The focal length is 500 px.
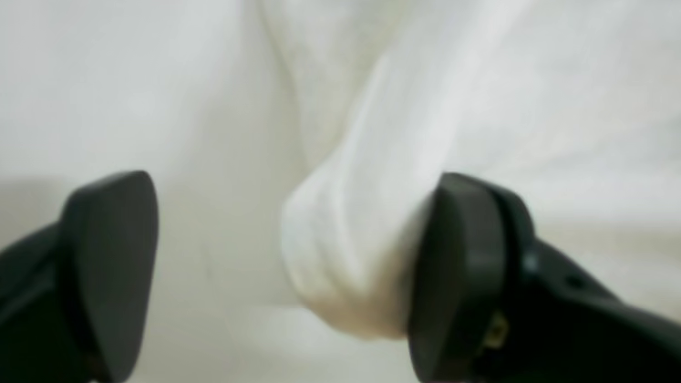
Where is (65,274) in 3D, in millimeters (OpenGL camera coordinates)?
(-45, -14, -76)

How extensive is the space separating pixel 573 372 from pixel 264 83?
0.118m

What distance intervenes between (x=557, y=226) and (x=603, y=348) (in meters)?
0.056

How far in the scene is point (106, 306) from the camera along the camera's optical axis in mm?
85

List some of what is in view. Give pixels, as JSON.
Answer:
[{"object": "t-shirt", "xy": [355, 264]}]

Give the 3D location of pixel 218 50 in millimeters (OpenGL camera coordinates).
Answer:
(-40, 45, -162)

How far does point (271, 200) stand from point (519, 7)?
0.087 m

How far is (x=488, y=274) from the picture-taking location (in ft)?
0.255

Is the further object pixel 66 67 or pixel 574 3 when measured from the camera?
pixel 66 67

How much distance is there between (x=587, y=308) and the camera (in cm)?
7.1

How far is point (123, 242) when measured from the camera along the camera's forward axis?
0.312 feet

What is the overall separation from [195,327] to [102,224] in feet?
0.332

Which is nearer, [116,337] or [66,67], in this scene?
[116,337]

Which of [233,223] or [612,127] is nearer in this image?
[612,127]

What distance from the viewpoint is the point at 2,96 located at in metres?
0.193

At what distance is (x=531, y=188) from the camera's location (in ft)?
0.401

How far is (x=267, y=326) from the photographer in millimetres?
166

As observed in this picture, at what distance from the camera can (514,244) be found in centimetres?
8.2
